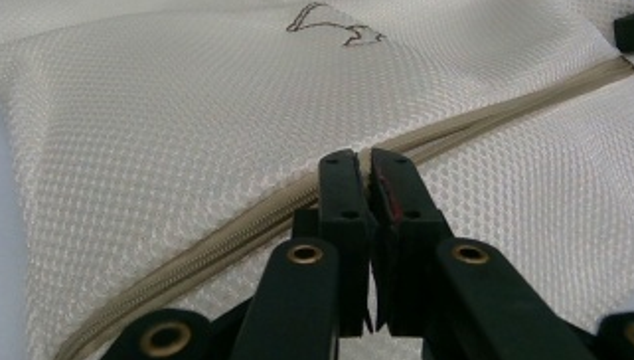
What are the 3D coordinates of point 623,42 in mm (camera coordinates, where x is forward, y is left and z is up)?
(278, -204, 91)

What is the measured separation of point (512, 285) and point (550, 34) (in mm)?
254

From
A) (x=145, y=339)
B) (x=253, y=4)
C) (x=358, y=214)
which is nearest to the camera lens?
(x=145, y=339)

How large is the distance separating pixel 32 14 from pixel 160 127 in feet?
0.528

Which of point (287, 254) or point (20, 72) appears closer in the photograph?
point (287, 254)

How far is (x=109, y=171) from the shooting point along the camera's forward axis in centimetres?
16.8

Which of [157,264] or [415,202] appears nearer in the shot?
[415,202]

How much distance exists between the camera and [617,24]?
0.277 metres

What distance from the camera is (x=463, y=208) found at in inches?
6.62

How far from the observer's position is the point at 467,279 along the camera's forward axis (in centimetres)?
6.7

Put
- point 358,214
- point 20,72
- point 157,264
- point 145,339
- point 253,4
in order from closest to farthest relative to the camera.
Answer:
point 145,339 → point 358,214 → point 157,264 → point 20,72 → point 253,4

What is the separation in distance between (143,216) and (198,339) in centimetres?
9.6

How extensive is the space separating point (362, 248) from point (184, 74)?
0.594 feet

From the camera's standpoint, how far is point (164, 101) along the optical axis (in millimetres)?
207

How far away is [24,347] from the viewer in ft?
0.515

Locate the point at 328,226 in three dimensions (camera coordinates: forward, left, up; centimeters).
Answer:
(8.2, -0.2, -0.9)

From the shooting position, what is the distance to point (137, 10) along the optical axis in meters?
0.293

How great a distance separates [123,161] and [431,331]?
13.8cm

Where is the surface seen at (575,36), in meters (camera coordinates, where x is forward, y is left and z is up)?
(0.259, -0.160, 0.089)

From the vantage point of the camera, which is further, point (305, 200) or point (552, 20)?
point (552, 20)

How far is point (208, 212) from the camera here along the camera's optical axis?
13.6 centimetres

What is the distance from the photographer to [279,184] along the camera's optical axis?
0.481ft

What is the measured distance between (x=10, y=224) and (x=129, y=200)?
71 millimetres
